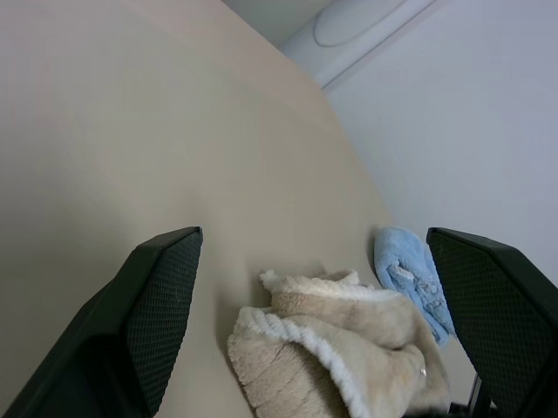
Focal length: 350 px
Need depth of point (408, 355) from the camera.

23.0 cm.

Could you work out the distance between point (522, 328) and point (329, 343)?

11.2 cm.

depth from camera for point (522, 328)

6.4 cm.

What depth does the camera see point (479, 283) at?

7.7 cm.

